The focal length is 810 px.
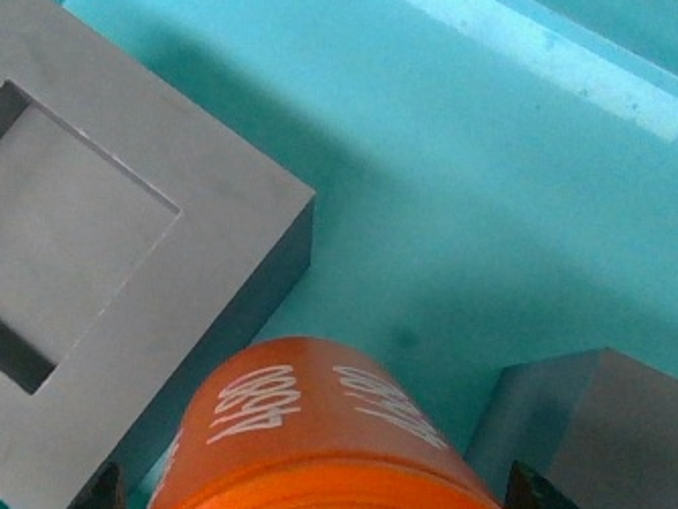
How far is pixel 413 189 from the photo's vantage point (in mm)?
241

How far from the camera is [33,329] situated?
162 millimetres

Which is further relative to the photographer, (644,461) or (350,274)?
(350,274)

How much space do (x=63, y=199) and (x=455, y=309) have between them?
0.382 feet

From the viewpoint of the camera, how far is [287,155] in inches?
9.53

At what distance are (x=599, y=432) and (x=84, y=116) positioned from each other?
118mm

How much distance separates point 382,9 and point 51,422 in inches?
6.35

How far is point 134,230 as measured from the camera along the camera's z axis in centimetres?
16.6

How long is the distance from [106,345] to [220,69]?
0.392ft

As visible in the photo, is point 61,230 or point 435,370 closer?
point 61,230

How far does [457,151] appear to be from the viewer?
24.4cm

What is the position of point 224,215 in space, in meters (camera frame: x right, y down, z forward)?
(-0.023, -0.008, 0.159)

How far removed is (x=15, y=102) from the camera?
0.167 metres

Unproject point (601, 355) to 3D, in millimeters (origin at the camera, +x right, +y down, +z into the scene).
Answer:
(49, 19, 159)

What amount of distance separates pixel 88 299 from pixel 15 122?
43 mm

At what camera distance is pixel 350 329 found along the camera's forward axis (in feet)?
0.766

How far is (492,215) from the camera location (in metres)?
0.241

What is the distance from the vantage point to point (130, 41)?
247 mm

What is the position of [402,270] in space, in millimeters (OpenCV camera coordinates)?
(18, 5, 237)

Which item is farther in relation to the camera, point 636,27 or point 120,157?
point 636,27

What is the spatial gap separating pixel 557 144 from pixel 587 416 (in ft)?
0.359
